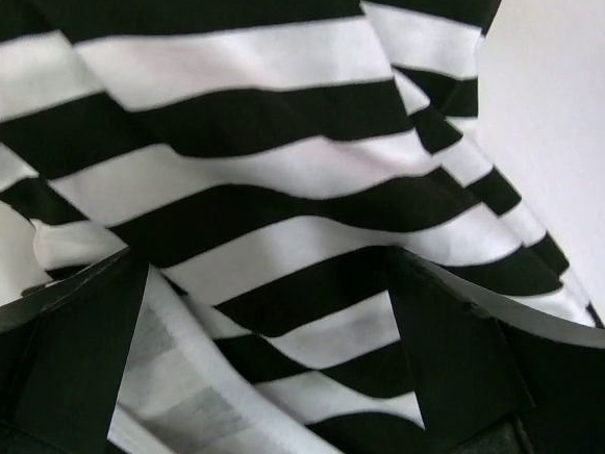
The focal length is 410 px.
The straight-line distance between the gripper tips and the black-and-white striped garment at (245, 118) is 57mm.
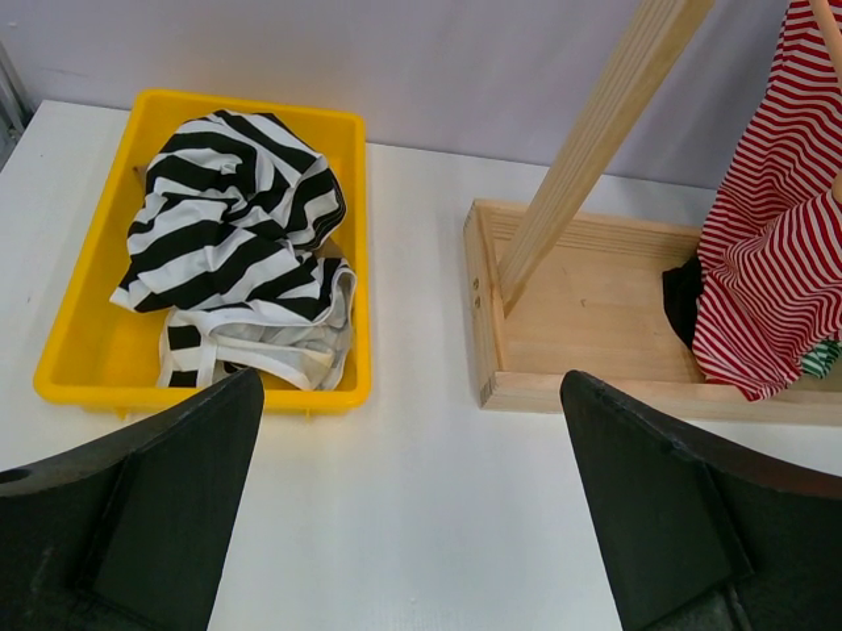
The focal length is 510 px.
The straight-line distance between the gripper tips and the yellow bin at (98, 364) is 397mm.
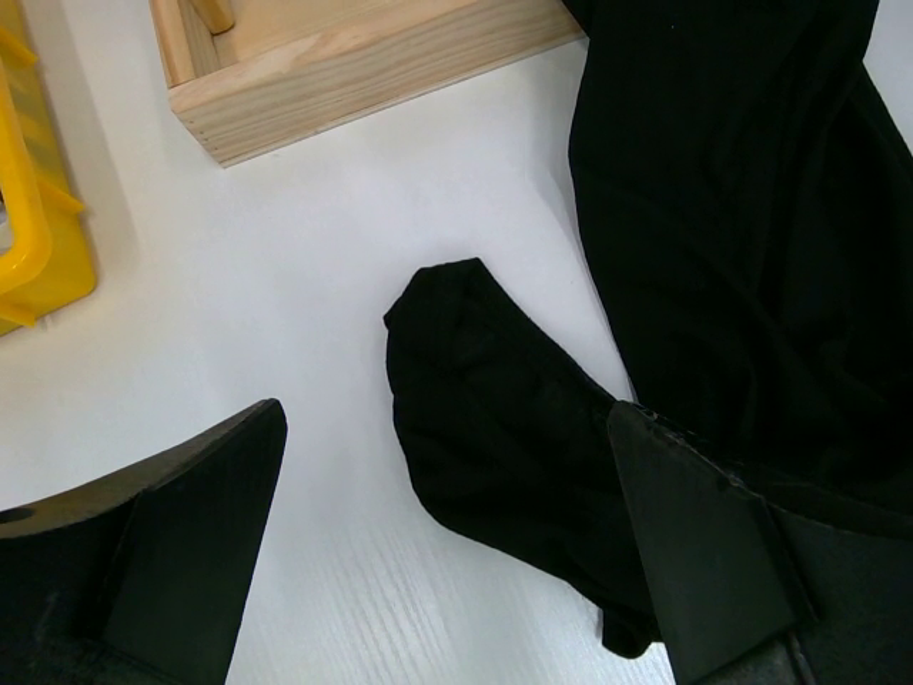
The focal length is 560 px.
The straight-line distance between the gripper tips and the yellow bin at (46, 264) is 245mm.
